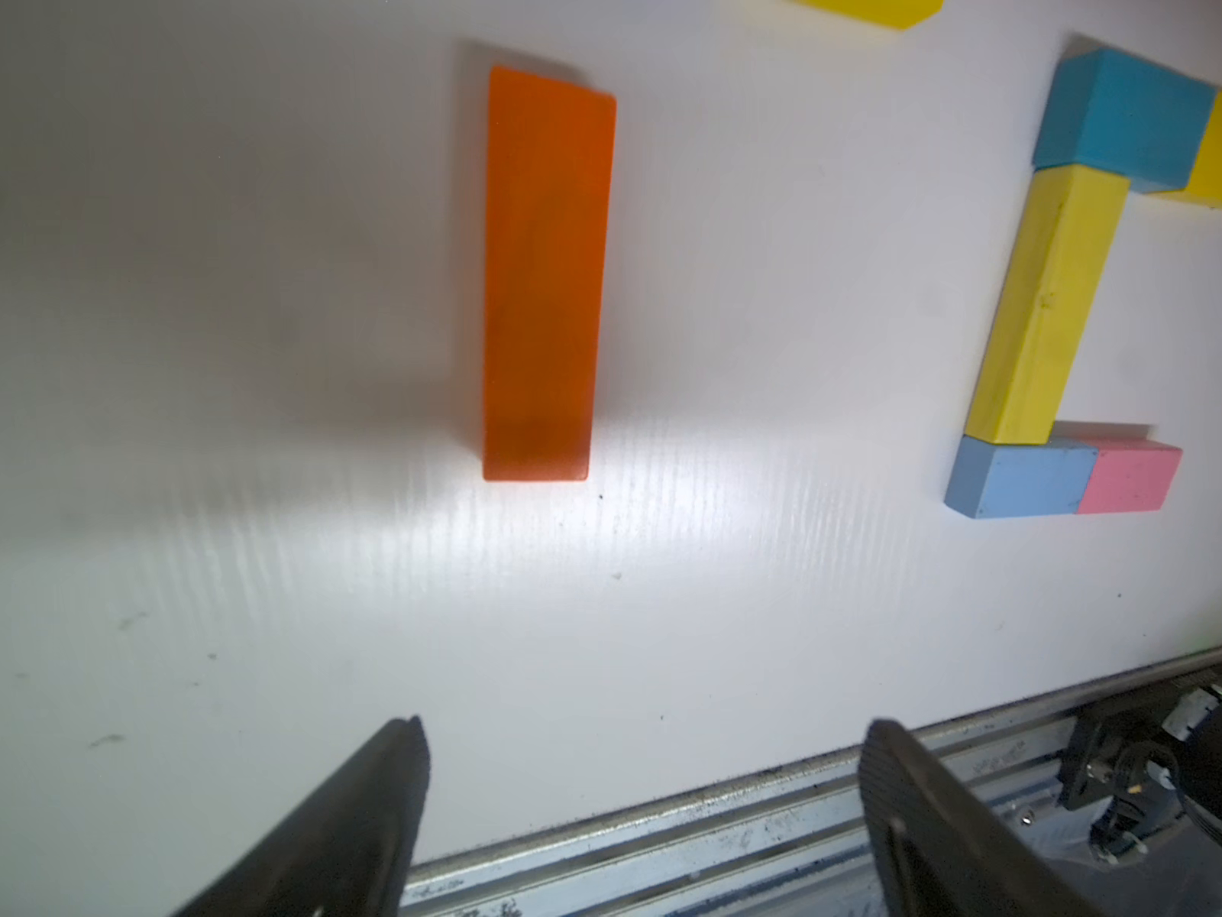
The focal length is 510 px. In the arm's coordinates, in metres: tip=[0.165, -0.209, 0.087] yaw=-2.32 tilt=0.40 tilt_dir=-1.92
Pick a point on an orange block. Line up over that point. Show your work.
Orange block: at (541, 277)
Going straight down, the gripper lands at: (559, 553)
Gap right in the picture ~ -0.003 m
Gap up in the picture ~ 0.078 m
Picture right, in the arm's axes = (cos(yaw), sin(yaw)) = (cos(-2.32), sin(-2.32)) = (-0.681, -0.732)
Picture up, in the arm's axes = (-sin(yaw), cos(yaw)) = (0.732, -0.681)
Move = gap right * picture right + gap up * picture up = -0.003 * (-0.681, -0.732) + 0.078 * (0.732, -0.681) = (0.059, -0.051) m
Goal = tip + move = (0.165, -0.209) + (0.059, -0.051) = (0.224, -0.260) m
Distance to move = sqrt(0.059**2 + (-0.051)**2) = 0.078 m
Lined up before the move (within 0.02 m)? 0.078 >= 0.02, so no
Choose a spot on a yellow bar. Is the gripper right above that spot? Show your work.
Yellow bar: at (1045, 310)
Going straight down, the gripper lands at: (559, 553)
Gap right in the picture ~ 0.170 m
Gap up in the picture ~ 0.067 m
Picture right, in the arm's axes = (cos(yaw), sin(yaw)) = (cos(-2.32), sin(-2.32)) = (-0.681, -0.732)
Picture up, in the arm's axes = (-sin(yaw), cos(yaw)) = (0.732, -0.681)
Move = gap right * picture right + gap up * picture up = 0.170 * (-0.681, -0.732) + 0.067 * (0.732, -0.681) = (-0.067, -0.170) m
Goal = tip + move = (0.165, -0.209) + (-0.067, -0.170) = (0.098, -0.379) m
Distance to move = sqrt((-0.067)**2 + (-0.170)**2) = 0.183 m
Lined up (within 0.02 m)? 0.183 >= 0.02, so no
